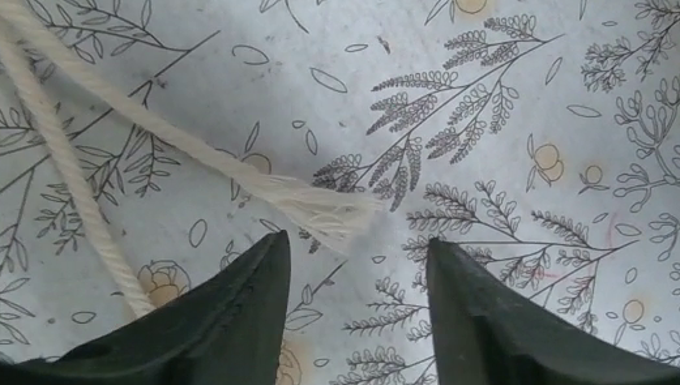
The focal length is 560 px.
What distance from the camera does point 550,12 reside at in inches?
7.36

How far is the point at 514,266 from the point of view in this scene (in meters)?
0.192

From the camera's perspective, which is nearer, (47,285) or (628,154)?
(47,285)

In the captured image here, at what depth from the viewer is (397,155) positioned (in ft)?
0.591

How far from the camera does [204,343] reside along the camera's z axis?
0.264 feet

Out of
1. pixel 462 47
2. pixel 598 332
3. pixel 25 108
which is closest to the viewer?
pixel 25 108

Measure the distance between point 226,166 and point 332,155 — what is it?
0.032m

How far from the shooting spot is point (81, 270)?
0.163 metres

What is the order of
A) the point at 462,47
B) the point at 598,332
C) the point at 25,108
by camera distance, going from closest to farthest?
the point at 25,108, the point at 462,47, the point at 598,332

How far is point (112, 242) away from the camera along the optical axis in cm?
16.4

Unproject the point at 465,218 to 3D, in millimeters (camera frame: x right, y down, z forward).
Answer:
(42, 9, 187)

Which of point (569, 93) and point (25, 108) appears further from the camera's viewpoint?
point (569, 93)

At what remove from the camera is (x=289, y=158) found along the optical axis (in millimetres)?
173

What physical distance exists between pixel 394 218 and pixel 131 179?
8.1cm

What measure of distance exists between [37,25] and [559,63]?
0.160 m

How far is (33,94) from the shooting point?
0.156 m

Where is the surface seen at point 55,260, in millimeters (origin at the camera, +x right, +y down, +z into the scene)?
(-80, 19, 161)

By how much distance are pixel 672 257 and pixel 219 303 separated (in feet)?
0.599

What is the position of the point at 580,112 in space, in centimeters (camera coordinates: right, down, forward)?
(8.4, -2.8, 19.3)

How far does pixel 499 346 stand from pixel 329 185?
104 mm

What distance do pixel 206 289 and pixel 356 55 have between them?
9.6 cm

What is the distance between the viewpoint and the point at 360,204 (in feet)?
0.586

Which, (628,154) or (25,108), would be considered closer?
(25,108)
